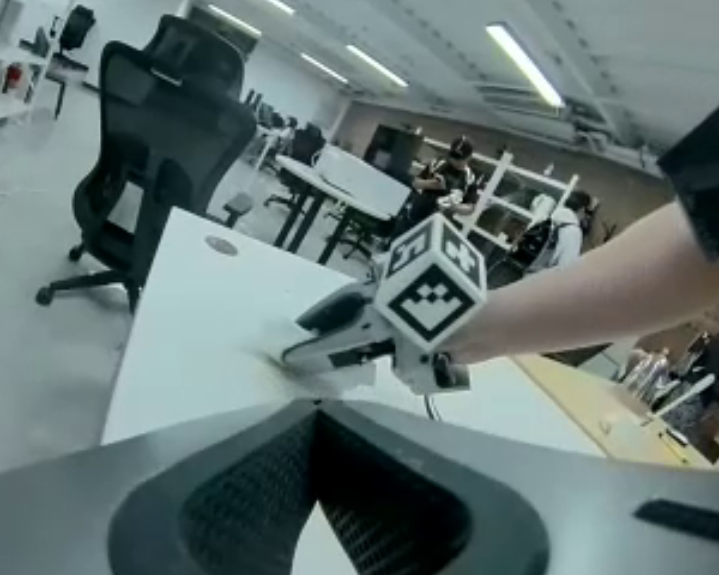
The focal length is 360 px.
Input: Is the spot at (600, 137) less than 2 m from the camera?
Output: Nope.
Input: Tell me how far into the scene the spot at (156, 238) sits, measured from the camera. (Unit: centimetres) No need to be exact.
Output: ~104 cm.
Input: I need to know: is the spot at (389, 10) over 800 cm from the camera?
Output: Nope.
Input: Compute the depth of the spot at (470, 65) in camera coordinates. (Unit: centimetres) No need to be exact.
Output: ~424 cm.
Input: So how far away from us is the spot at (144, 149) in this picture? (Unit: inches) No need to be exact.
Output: ~35 in.
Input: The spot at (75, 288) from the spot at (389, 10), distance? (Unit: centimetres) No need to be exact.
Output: ~428 cm.
